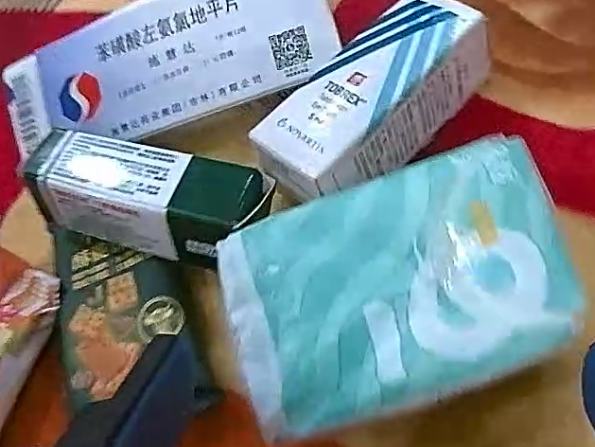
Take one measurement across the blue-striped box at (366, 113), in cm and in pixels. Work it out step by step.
Actual size ≈ 7.5 cm
Edges: (280, 188), (481, 14)
Size in the image = √((481 - 280)² + (188 - 14)²) = 266 px
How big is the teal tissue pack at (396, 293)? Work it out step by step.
Actual size ≈ 7.8 cm
Edges: (233, 352), (561, 235)
Size in the image = √((561 - 233)² + (352 - 235)²) = 348 px
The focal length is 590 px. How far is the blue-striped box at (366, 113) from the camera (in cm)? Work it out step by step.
Depth = focal length × actual size / size in the image = 590 × 7.5 / 266 = 16.6 cm
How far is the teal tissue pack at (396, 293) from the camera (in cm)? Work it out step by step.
Depth = focal length × actual size / size in the image = 590 × 7.8 / 348 = 13.2 cm
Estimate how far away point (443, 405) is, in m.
0.137
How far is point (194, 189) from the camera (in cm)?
15.4
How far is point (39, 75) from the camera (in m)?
0.186
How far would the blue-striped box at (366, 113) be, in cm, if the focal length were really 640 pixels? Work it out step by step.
Depth = focal length × actual size / size in the image = 640 × 7.5 / 266 = 18.0 cm
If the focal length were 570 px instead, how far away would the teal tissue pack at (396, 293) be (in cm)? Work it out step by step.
Depth = focal length × actual size / size in the image = 570 × 7.8 / 348 = 12.8 cm
